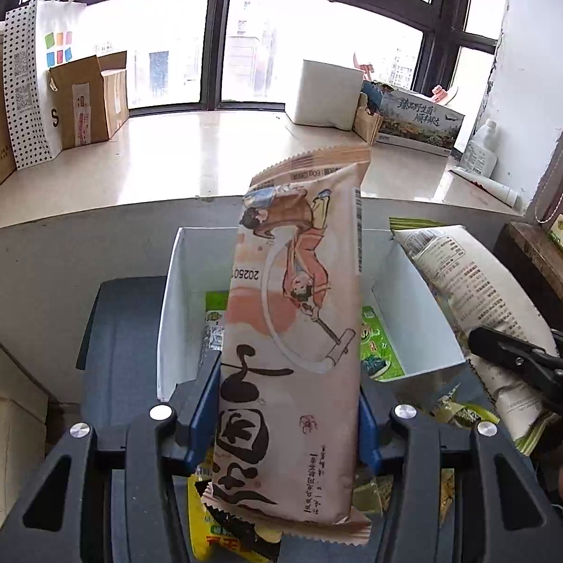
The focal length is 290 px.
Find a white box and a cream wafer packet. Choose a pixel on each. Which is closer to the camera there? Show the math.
White box: at (422, 339), depth ≈ 31.7 cm
Cream wafer packet: at (284, 451), depth ≈ 8.6 cm
Comparison: 8.6 < 31.7
Closer to the camera: cream wafer packet
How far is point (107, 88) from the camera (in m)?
0.432
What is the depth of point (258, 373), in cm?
9.7
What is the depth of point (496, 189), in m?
0.551
